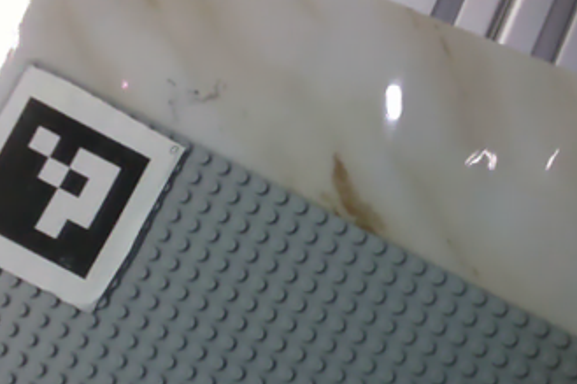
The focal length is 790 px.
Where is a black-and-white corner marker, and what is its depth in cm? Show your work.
Position in the image: (67, 174)
Endpoints: (14, 273), (105, 104)
Apparent span = √((105 − 14)² + (273 − 104)²) = 192 px
Physical span ≈ 7.0 cm
Distance from the camera = focal length × physical span / apparent span = 790 × 7.0 / 192 = 28.8 cm
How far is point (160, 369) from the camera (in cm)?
28.4
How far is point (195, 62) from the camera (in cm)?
29.5
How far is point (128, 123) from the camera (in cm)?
29.1
